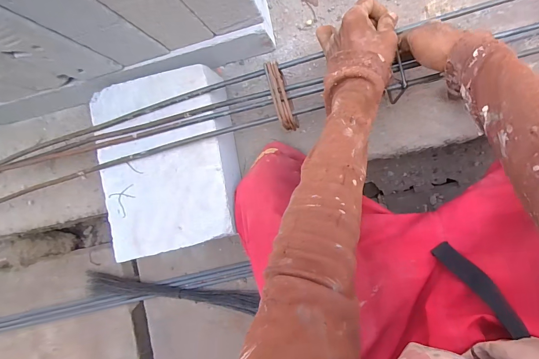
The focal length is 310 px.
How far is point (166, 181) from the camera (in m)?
0.46
